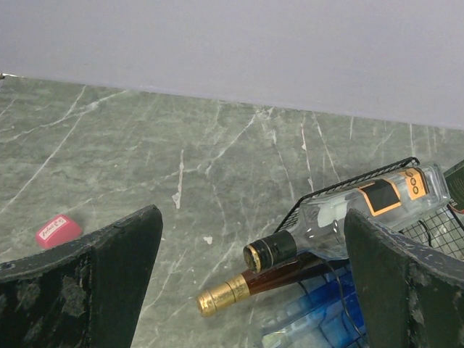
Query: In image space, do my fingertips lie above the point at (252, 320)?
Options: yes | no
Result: yes
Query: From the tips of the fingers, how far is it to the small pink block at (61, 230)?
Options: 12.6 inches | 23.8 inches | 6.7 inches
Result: 12.6 inches
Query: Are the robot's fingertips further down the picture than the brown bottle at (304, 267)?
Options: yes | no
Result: no
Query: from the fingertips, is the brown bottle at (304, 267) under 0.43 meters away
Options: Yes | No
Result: Yes
